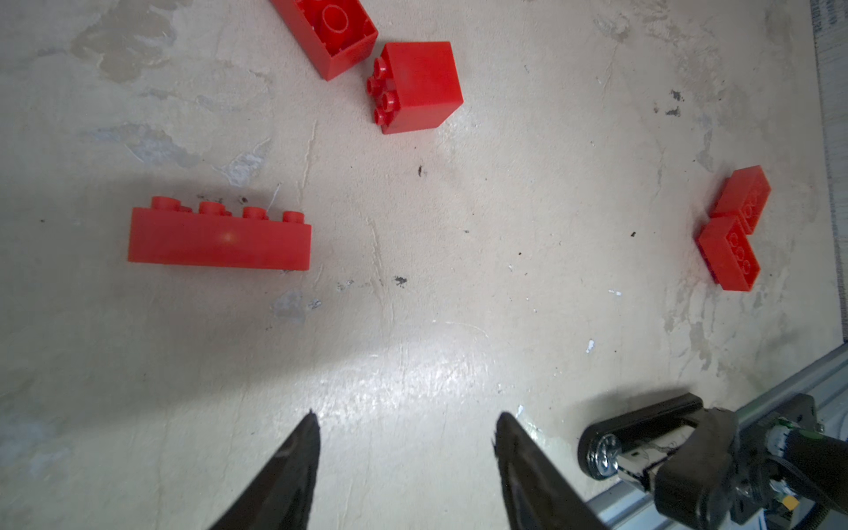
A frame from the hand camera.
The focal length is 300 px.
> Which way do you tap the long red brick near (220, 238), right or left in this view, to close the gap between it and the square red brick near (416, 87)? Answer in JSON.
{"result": "right"}
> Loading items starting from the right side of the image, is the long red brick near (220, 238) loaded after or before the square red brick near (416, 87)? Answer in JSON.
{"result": "after"}
